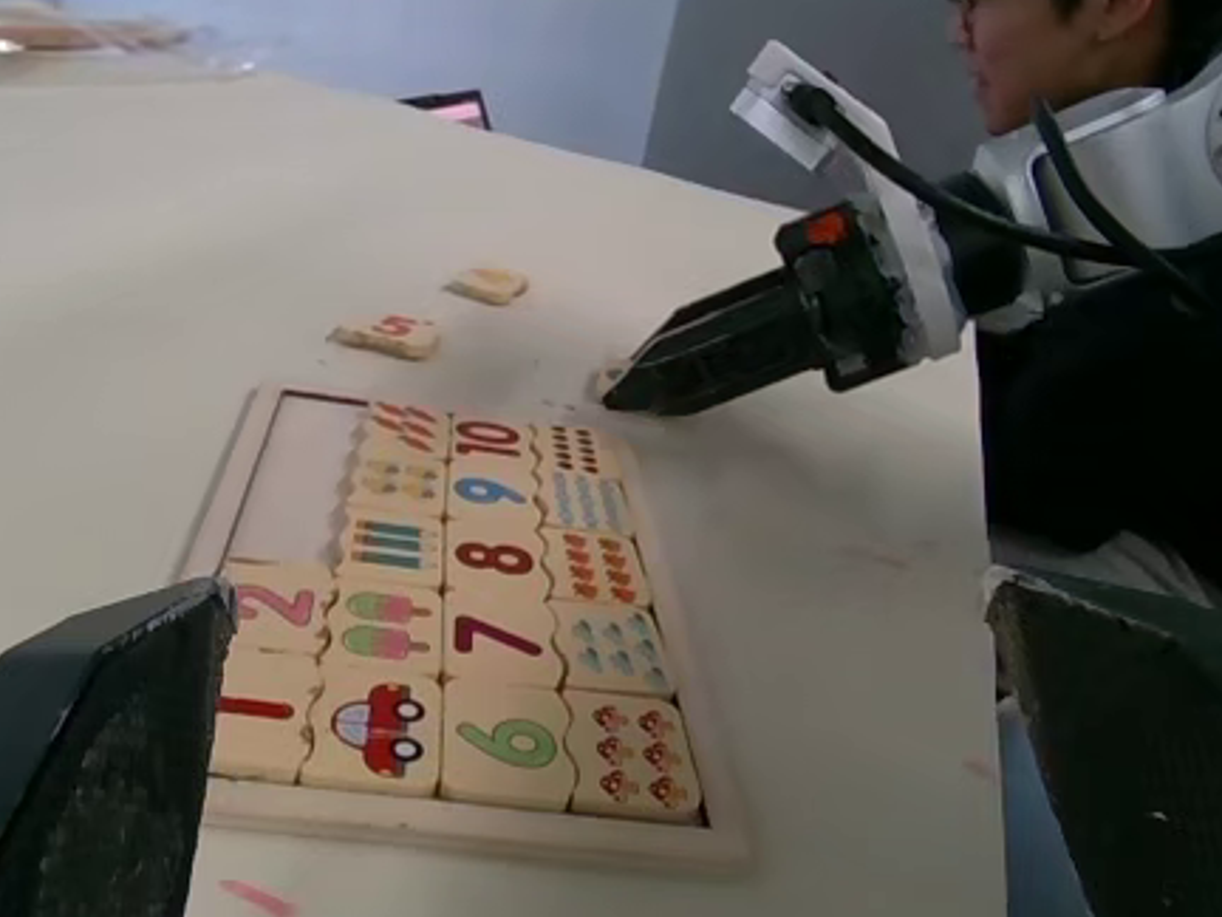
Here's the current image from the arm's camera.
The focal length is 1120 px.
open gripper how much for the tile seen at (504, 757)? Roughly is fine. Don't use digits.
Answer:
Three centimetres.
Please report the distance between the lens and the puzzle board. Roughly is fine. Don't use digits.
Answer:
Twenty-six centimetres.
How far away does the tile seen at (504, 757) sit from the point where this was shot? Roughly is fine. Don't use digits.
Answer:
Twenty-four centimetres.
